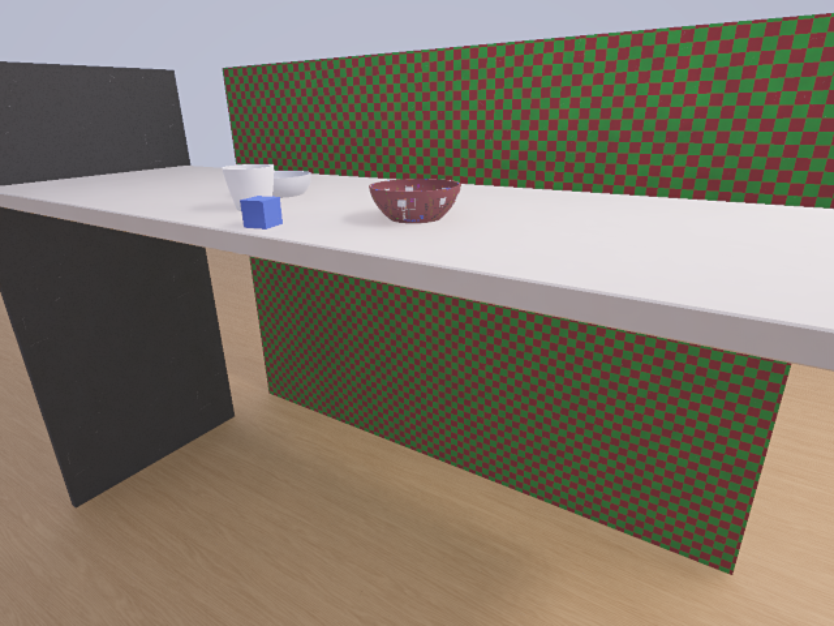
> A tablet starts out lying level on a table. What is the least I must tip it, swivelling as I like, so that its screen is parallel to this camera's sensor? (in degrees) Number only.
68
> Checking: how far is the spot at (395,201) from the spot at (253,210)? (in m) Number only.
0.183
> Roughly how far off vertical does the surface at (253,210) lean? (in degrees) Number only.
0
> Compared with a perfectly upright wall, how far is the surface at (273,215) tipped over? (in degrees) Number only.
0
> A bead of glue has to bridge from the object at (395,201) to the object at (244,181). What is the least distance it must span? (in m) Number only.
0.175
